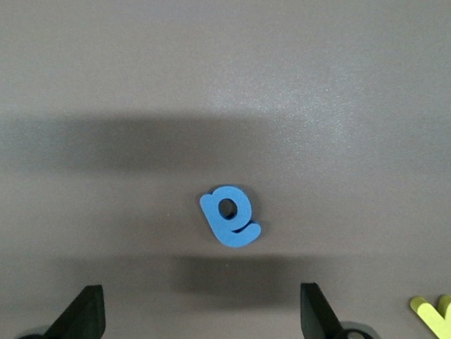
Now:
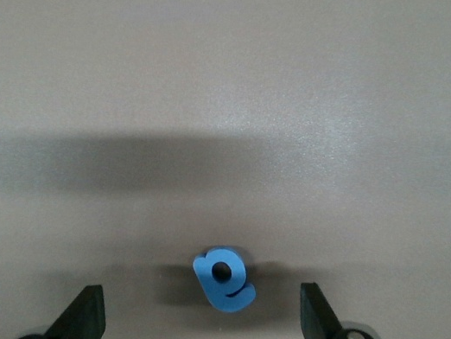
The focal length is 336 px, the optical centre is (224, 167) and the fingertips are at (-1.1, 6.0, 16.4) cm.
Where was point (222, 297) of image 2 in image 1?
[228, 233]
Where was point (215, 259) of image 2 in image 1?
[221, 196]
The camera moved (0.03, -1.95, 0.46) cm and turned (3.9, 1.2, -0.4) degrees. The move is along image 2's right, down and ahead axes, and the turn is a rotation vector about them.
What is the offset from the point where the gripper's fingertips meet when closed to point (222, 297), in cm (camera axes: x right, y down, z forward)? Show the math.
Match in image 1: (228, 233)
Lens distortion: small
Corrected for the turn = (228, 233) rotated by (-3.9, -1.2, 0.4) degrees = (220, 257)
Shift in y = 257 - 297 = -40 px
Pixels from centre = 257 - 167 = 90 px
Depth = (focal length * move down - pixels from centre * move ahead) / shift = (336 * (-1.95) - 90 * 0.46) / (-40) = (-655.2 - 41.4) / (-40) = -696.6 / (-40) = 17.4 cm
Right of the camera = (x - centre x) * depth / focal length = (222 - 224) * 17.4 / 336 = -0.1 cm
Down from the camera = (y - centre y) * depth / focal length = (297 - 167) * 17.4 / 336 = 6.7 cm
Offset = (right, down, depth) - fingertips = (-0.1, 6.7, 17.4) - (-1.1, 6.0, 16.4) = (1.0, 0.7, 1.0) cm
Between the fingers? maybe
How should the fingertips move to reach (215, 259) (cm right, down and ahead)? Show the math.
Match in image 1: (221, 196)
Lens distortion: small
Corrected for the turn = (221, 196) rotated by (-3.9, -1.2, 0.4) degrees = (214, 219)
Shift in y = 219 - 259 = -40 px
Pixels from centre = 219 - 167 = 52 px
Depth = (focal length * move down - pixels from centre * move ahead) / shift = (336 * (-1.95) - 52 * 0.46) / (-40) = (-655.2 - 23.92) / (-40) = -679.12 / (-40) = 17.0 cm
Right of the camera = (x - centre x) * depth / focal length = (215 - 224) * 17.0 / 336 = -0.5 cm
Down from the camera = (y - centre y) * depth / focal length = (259 - 167) * 17.0 / 336 = 4.7 cm
Offset = (right, down, depth) - fingertips = (-0.5, 4.7, 17.0) - (-1.1, 6.0, 16.4) = (0.6, -1.3, 0.6) cm
Between the fingers? maybe
